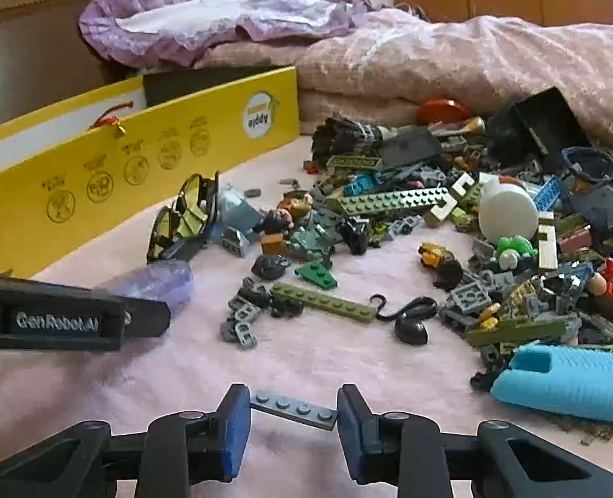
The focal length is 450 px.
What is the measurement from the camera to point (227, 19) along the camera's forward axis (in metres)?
0.619

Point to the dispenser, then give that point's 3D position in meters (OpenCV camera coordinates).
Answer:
(158, 281), at (-0.079, 0.016, 0.234)

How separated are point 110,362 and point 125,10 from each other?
801 millimetres

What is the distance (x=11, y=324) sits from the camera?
11.7 centimetres

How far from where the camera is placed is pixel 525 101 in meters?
0.394

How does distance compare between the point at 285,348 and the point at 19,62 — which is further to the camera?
the point at 19,62

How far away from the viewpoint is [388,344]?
21.1cm

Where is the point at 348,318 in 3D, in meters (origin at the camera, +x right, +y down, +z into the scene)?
(0.021, 0.035, 0.230)

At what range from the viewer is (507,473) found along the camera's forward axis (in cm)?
6.6

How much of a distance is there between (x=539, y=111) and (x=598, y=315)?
27.4cm

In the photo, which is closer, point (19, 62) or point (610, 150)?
point (610, 150)

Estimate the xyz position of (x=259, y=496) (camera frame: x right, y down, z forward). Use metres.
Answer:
(-0.016, 0.087, 0.143)

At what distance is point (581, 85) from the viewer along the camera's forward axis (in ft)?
1.394

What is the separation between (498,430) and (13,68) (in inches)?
31.98

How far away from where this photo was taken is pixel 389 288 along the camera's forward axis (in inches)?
9.86

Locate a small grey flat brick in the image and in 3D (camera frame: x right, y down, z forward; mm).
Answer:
[295, 408], at (-4, 59, 163)

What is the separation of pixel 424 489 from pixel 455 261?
7.53 inches

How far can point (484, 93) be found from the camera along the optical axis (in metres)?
0.463

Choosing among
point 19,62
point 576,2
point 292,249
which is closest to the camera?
point 292,249
